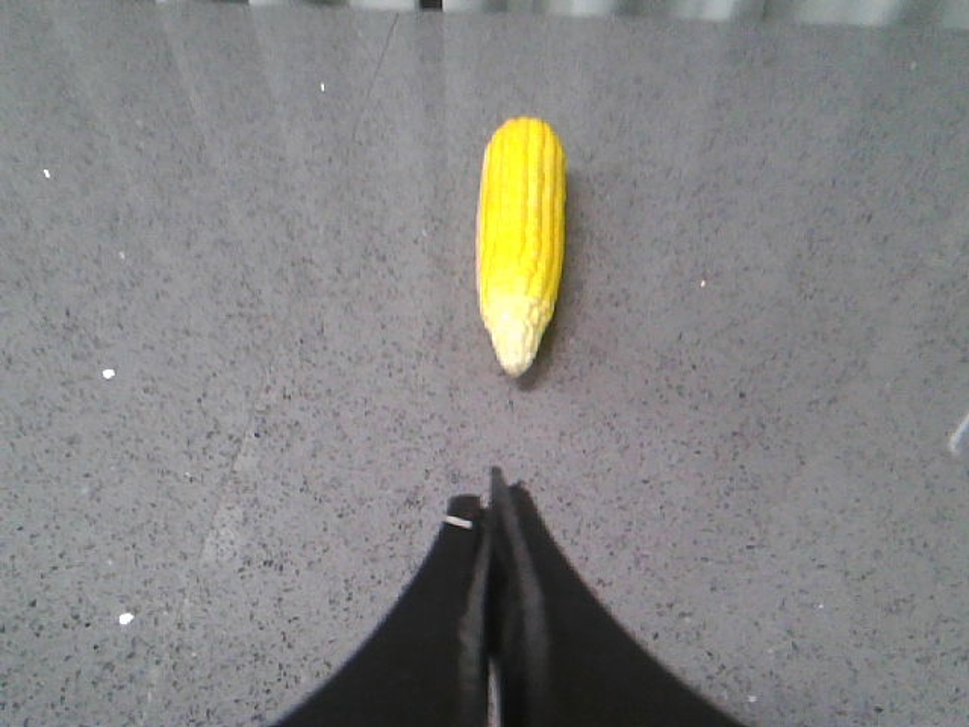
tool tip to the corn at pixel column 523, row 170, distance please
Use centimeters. 32.5 centimeters.
